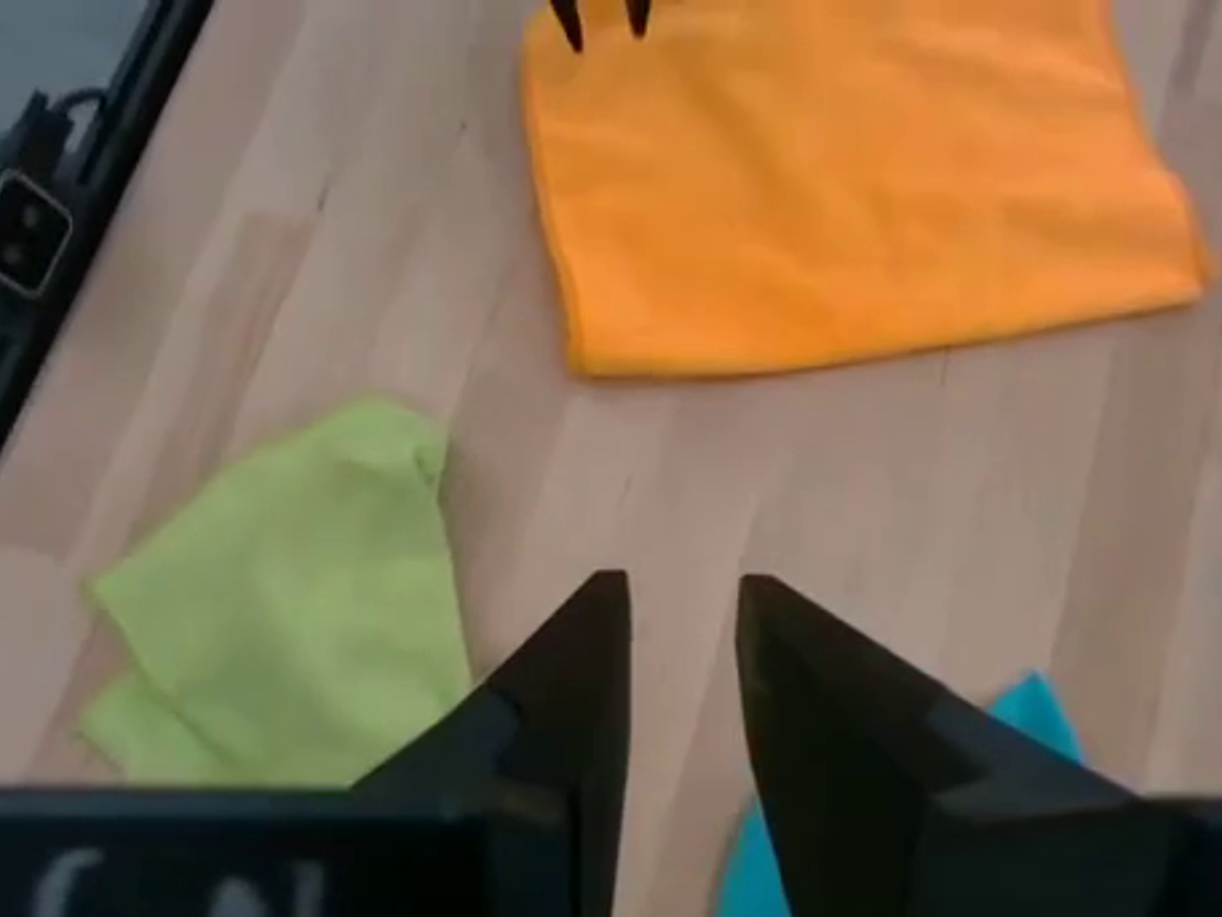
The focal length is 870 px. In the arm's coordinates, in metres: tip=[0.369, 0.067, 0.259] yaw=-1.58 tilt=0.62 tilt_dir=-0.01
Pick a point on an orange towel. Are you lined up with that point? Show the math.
Orange towel: pixel (857, 183)
Spot straight below the gripper: (637, 690)
Offset right in the picture: about 0.106 m
Offset up in the picture: about 0.235 m
Picture right, in the arm's axes = (cos(yaw), sin(yaw)) = (cos(-1.58), sin(-1.58)) = (-0.009, -1.000)
Picture up, in the arm's axes = (-sin(yaw), cos(yaw)) = (1.000, -0.009)
Move = offset right * picture right + offset up * picture up = 0.106 * (-0.009, -1.000) + 0.235 * (1.000, -0.009) = (0.234, -0.108) m
Goal = tip + move = (0.369, 0.067) + (0.234, -0.108) = (0.603, -0.041) m
Distance to move = sqrt(0.234^2 + (-0.108)^2) = 0.258 m
Lined up (within 0.02 m)? 0.258 >= 0.02, so no
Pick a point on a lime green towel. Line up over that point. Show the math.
Lime green towel: pixel (279, 602)
Spot straight below the gripper: (637, 690)
Offset right in the picture: about -0.135 m
Offset up in the picture: about 0.030 m
Picture right, in the arm's axes = (cos(yaw), sin(yaw)) = (cos(-1.58), sin(-1.58)) = (-0.009, -1.000)
Picture up, in the arm's axes = (-sin(yaw), cos(yaw)) = (1.000, -0.009)
Move = offset right * picture right + offset up * picture up = -0.135 * (-0.009, -1.000) + 0.030 * (1.000, -0.009) = (0.031, 0.135) m
Goal = tip + move = (0.369, 0.067) + (0.031, 0.135) = (0.400, 0.202) m
Distance to move = sqrt(0.031^2 + 0.135^2) = 0.139 m
Already lined up (within 0.02 m)? 0.139 >= 0.02, so no
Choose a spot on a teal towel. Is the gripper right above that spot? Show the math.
Teal towel: pixel (755, 880)
Spot straight below the gripper: (637, 690)
Offset right in the picture: about 0.049 m
Offset up in the picture: about -0.076 m
Picture right, in the arm's axes = (cos(yaw), sin(yaw)) = (cos(-1.58), sin(-1.58)) = (-0.009, -1.000)
Picture up, in the arm's axes = (-sin(yaw), cos(yaw)) = (1.000, -0.009)
Move = offset right * picture right + offset up * picture up = 0.049 * (-0.009, -1.000) + (-0.076) * (1.000, -0.009) = (-0.076, -0.048) m
Goal = tip + move = (0.369, 0.067) + (-0.076, -0.048) = (0.293, 0.019) m
Distance to move = sqrt((-0.076)^2 + (-0.048)^2) = 0.090 m
Lined up (within 0.02 m)? 0.090 >= 0.02, so no
